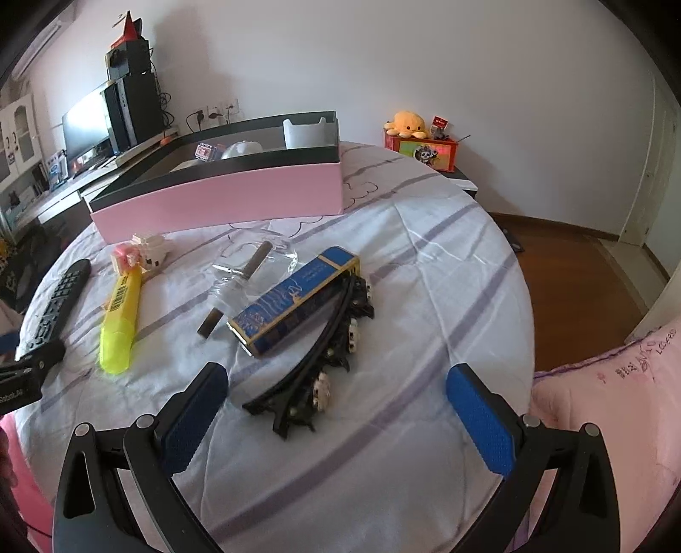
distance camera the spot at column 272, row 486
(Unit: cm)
7.6 cm or so.

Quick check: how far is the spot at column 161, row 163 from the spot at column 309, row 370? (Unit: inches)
Estimated: 15.7 in.

